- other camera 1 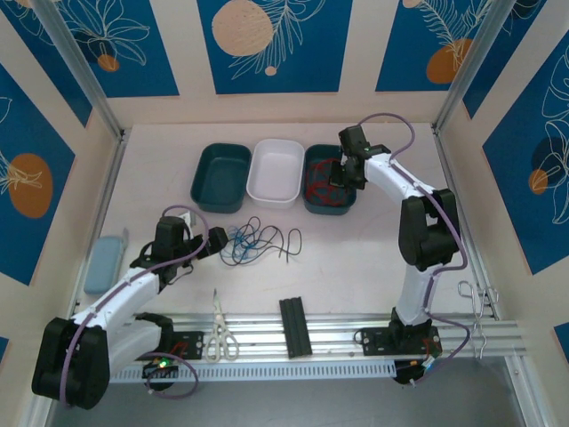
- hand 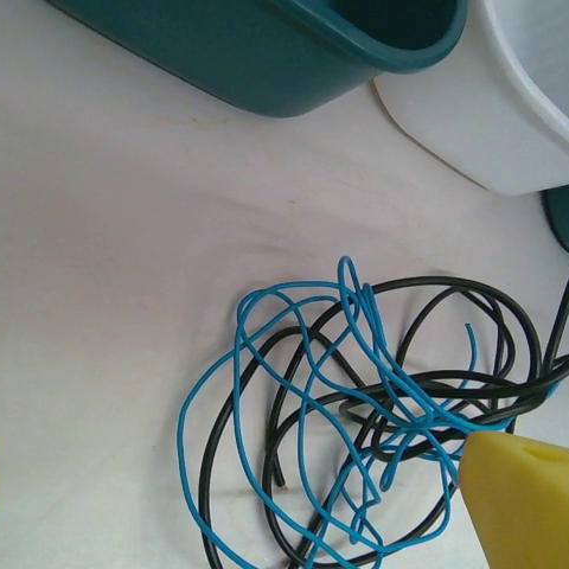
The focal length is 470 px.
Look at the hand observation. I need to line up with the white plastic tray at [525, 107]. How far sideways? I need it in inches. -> 4.8 inches right.
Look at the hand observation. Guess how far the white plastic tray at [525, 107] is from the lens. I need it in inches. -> 7.3 inches.
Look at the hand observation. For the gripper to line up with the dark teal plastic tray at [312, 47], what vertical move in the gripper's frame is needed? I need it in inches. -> 3.0 inches up.
